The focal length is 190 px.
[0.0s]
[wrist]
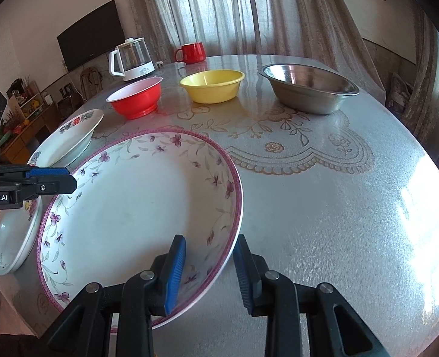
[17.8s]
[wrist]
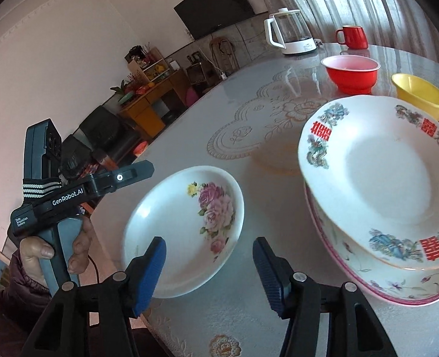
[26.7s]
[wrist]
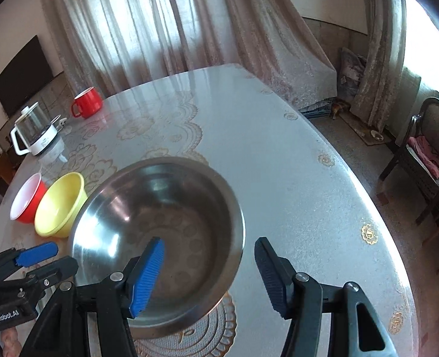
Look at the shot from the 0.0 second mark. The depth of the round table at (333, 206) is 13.7 cm.
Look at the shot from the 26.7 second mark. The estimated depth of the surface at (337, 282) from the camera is 13.0 cm.
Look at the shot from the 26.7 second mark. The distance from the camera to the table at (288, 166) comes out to 23.1 cm.
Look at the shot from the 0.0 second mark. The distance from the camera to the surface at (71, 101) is 172.7 cm.
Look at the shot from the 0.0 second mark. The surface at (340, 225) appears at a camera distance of 12.4 cm.
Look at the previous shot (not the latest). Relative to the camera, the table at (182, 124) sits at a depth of 42.4 cm.
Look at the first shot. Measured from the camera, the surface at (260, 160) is 18.5 cm away.
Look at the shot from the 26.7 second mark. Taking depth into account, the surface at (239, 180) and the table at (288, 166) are 6.9 cm apart.
